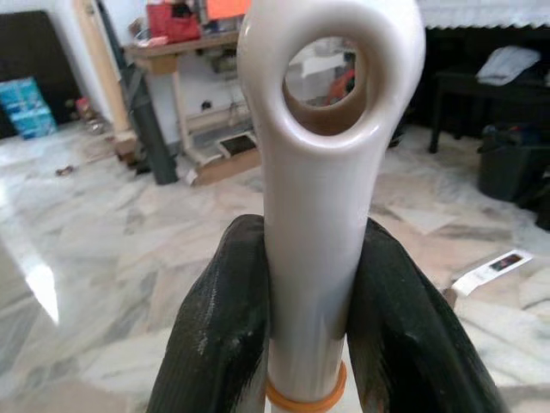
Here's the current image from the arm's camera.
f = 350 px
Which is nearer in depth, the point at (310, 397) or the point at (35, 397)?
The point at (310, 397)
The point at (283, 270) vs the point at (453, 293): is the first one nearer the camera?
Yes
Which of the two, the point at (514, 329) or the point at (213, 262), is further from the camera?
The point at (514, 329)
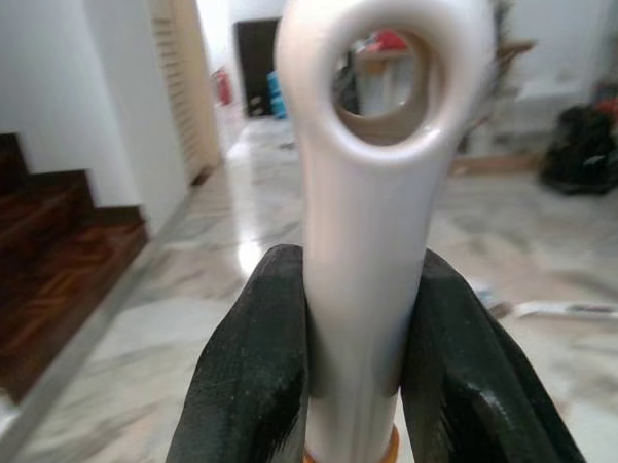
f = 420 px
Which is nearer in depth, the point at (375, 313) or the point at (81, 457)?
The point at (375, 313)
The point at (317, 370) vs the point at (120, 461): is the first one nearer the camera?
Yes
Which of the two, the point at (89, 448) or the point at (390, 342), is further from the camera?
The point at (89, 448)
